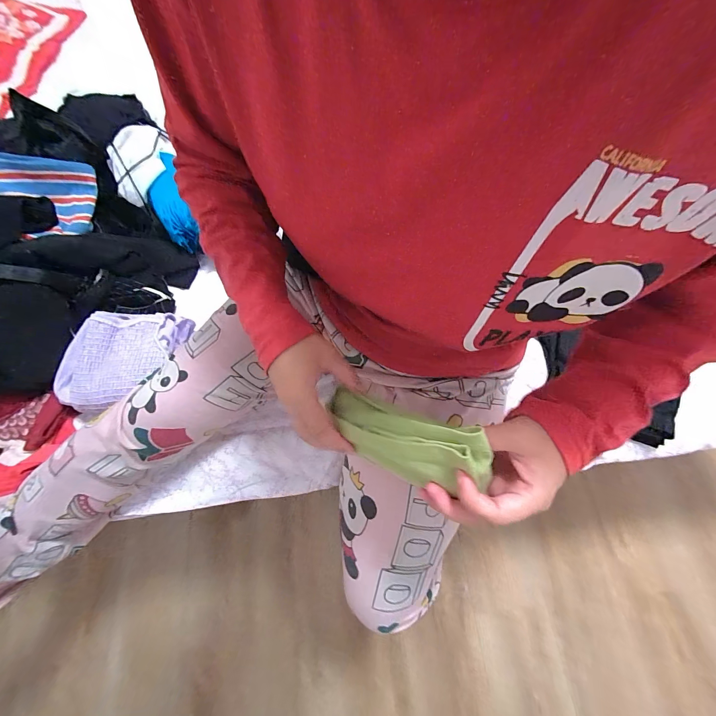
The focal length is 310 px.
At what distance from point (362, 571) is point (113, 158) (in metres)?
0.846

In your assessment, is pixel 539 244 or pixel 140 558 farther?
pixel 140 558

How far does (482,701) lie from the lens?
0.669 meters

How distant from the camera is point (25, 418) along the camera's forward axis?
1.586 ft

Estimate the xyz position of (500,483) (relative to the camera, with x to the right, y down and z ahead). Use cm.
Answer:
(11.5, 10.2, 25.1)

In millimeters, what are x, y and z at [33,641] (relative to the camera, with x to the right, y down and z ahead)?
(-739, 646, 705)

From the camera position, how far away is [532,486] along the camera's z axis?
0.745 ft

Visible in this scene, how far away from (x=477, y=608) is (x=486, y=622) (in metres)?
0.033

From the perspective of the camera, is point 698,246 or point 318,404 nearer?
point 698,246

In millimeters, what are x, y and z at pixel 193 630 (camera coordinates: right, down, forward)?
(-377, 621, 706)

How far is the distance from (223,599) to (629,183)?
977 mm

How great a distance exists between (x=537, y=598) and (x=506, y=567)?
0.285 feet

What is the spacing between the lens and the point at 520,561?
0.767 metres

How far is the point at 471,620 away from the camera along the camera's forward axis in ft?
2.367

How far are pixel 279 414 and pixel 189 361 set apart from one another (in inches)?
6.29

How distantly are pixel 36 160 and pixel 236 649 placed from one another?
1.050 m

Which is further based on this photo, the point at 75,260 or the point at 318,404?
the point at 75,260

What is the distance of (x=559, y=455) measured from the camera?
23.0 centimetres

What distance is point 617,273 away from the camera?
0.192 m

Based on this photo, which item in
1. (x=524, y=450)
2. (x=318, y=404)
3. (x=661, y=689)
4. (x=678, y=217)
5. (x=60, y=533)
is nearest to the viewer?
(x=678, y=217)

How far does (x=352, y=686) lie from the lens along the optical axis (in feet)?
2.206

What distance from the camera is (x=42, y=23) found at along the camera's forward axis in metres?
0.913

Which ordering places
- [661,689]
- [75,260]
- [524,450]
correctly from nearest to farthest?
1. [524,450]
2. [75,260]
3. [661,689]
